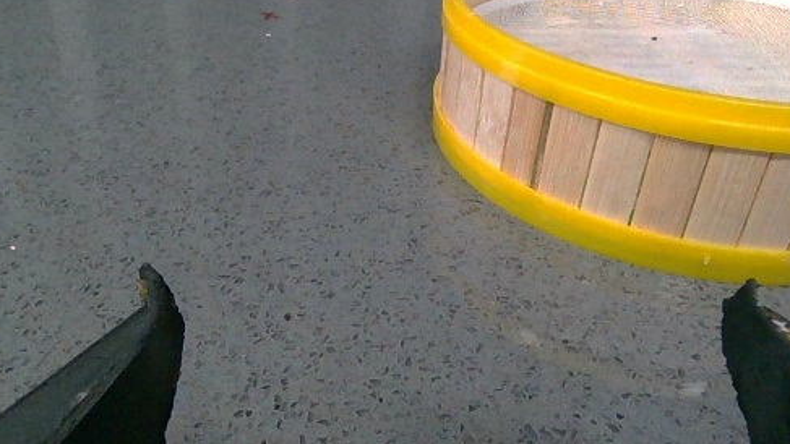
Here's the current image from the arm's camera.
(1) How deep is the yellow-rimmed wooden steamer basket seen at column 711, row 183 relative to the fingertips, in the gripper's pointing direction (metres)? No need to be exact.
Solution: 0.10 metres
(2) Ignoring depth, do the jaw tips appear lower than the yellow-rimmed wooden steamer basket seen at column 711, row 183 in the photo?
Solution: yes
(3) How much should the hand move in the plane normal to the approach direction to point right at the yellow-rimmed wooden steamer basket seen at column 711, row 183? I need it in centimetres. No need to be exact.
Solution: 10 centimetres to the right, 4 centimetres down
